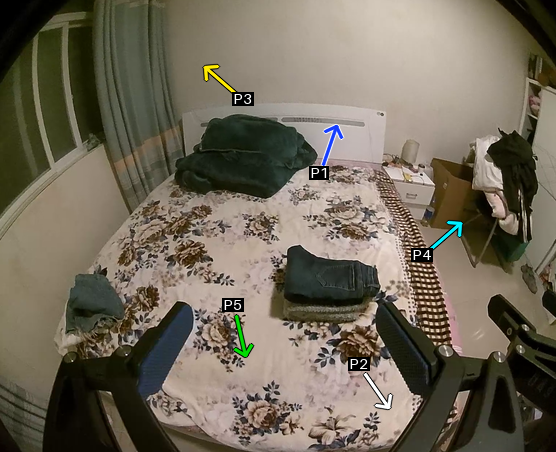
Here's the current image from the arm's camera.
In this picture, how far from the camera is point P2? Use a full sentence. Relative to the camera, point P2 sits at a depth of 0.434 metres.
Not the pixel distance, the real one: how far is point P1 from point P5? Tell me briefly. Point P1 and point P5 are 1.712 metres apart.
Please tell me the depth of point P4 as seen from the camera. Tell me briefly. From the lens, point P4 is about 1.677 metres away.
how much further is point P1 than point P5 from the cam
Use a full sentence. Along the viewing axis, point P1 lies beyond point P5 by 1.048 metres.
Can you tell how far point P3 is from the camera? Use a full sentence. The distance from the camera to point P3 is 1.474 metres.
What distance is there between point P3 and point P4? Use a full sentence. The 3D distance between point P3 and point P4 comes to 2.787 metres.
